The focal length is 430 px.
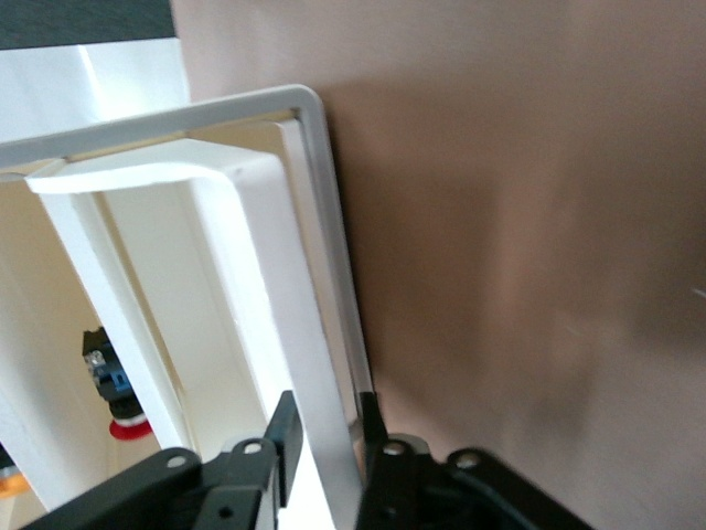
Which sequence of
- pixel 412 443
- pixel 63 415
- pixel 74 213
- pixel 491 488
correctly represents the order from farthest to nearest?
pixel 63 415 → pixel 74 213 → pixel 412 443 → pixel 491 488

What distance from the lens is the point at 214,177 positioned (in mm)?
106

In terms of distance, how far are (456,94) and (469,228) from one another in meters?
0.056

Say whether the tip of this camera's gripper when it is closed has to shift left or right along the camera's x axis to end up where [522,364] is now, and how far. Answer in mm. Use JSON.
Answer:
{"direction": "right", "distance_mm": 83}

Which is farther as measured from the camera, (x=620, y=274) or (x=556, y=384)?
(x=556, y=384)

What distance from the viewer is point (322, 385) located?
0.426 ft

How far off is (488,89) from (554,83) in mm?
28

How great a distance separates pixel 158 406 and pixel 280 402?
172 millimetres

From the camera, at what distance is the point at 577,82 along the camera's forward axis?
0.422ft

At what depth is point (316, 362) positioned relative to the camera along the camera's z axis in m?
0.126

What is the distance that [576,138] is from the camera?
13.4 centimetres

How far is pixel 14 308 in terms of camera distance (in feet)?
0.846

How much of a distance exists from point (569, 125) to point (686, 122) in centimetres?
3.3

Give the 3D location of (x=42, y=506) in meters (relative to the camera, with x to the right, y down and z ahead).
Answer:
(-0.209, 0.157, 0.283)

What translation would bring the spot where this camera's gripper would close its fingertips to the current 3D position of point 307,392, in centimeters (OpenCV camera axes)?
(-0.4, -2.5, -3.6)

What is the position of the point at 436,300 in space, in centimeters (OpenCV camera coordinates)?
(4.3, 1.7, 23.2)

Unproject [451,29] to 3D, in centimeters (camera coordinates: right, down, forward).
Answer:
(3.7, -9.4, 16.6)

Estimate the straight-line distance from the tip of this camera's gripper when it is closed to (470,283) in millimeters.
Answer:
93

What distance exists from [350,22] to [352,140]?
63mm

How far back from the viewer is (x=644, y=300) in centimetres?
13.1

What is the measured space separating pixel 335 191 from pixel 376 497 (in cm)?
22.0

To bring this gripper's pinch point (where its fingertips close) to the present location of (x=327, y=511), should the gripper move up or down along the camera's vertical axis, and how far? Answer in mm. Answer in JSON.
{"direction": "down", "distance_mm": 52}

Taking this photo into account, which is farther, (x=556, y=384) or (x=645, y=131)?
(x=556, y=384)

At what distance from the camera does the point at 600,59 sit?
121mm

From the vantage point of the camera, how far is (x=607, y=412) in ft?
0.508

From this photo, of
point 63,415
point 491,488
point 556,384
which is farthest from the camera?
point 63,415

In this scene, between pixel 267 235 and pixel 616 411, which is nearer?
pixel 267 235
